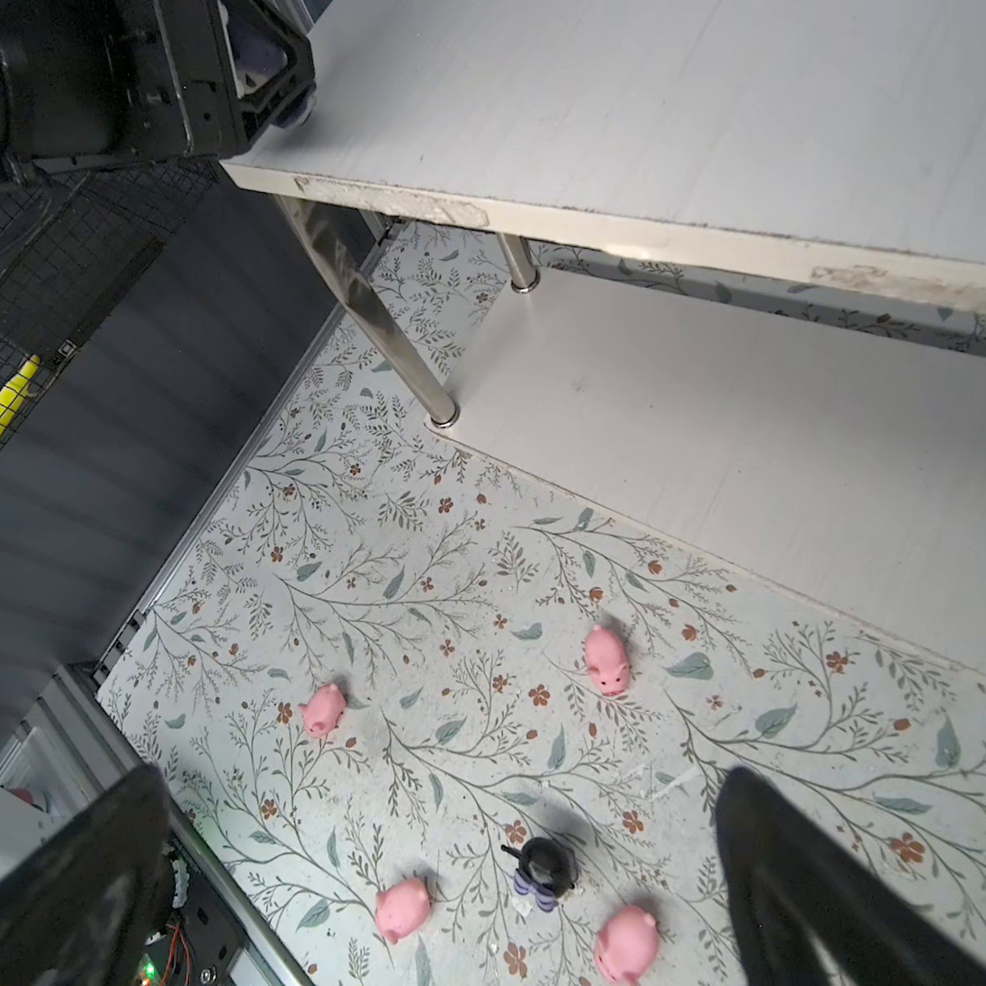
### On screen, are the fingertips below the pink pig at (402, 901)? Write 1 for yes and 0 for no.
0

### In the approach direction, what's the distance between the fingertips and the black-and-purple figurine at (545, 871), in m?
0.159

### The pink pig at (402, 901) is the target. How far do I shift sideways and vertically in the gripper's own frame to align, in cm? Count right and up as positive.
[-2.7, -36.5]

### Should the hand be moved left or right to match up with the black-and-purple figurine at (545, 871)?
right

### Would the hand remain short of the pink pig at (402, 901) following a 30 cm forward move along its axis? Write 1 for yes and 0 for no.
0

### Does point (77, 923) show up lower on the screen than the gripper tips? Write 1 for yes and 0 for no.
1

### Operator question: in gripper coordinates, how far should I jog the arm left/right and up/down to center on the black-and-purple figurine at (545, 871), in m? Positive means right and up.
[0.072, -0.301]

